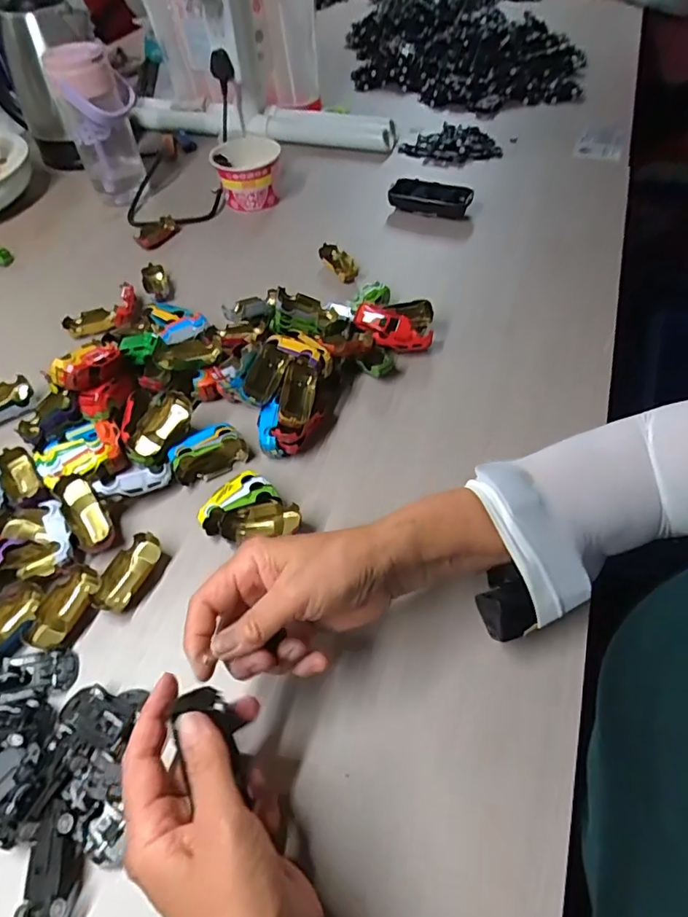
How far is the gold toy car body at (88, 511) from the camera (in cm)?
44.0
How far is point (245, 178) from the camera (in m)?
0.73
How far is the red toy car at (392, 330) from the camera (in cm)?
54.7
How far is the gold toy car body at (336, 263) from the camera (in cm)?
65.4
